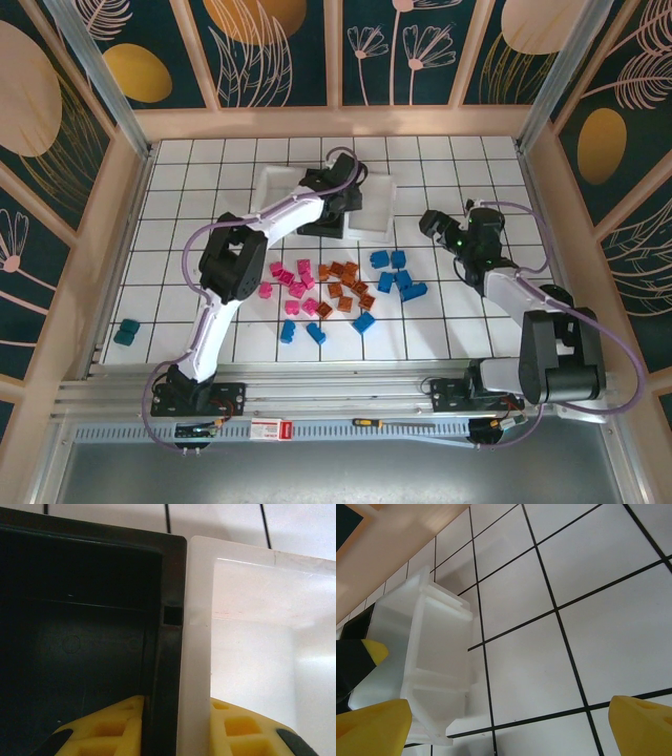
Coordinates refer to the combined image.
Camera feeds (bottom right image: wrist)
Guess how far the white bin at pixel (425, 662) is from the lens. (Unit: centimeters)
20.0 cm
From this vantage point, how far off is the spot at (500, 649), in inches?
9.6 in
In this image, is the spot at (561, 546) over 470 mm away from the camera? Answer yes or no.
no
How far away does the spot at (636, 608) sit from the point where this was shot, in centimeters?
17.4 cm
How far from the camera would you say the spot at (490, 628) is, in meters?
0.265 m
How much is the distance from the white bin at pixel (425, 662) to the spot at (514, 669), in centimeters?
9.1 cm
